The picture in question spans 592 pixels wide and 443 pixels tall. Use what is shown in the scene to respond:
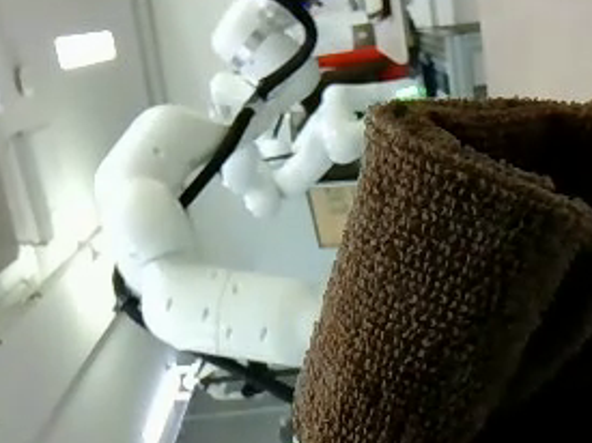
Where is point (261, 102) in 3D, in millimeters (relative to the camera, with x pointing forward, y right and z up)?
(1179, -52, 181)

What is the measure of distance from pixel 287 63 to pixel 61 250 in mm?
3020

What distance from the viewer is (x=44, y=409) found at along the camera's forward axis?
346.0cm

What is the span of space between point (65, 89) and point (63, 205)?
0.675 m

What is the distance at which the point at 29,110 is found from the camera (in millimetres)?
3724

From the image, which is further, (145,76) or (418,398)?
(145,76)

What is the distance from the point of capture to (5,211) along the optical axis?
3365mm

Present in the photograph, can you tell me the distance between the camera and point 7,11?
356.8 centimetres

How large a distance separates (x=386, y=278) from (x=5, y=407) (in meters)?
3.341

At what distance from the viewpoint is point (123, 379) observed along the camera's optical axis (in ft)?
15.148

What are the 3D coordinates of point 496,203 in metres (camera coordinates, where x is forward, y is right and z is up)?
(0.096, 0.025, 0.002)

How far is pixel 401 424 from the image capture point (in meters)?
0.106

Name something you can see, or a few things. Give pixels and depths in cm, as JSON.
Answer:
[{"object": "folded brown cloth", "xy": [534, 310], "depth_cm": 10.0}]

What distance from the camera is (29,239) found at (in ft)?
11.661

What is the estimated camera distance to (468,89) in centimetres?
228.4

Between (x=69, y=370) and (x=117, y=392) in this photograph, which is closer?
(x=69, y=370)

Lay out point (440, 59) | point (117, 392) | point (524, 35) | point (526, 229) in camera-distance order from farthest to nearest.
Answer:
point (117, 392)
point (440, 59)
point (524, 35)
point (526, 229)
